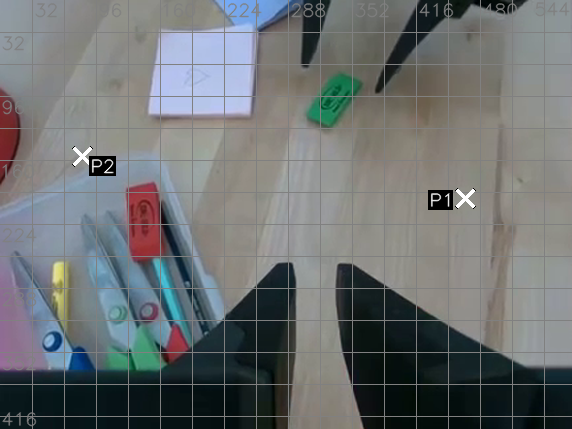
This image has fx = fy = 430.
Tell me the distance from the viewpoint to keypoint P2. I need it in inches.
12.2
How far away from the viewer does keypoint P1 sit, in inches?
10.8
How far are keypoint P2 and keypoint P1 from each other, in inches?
10.6
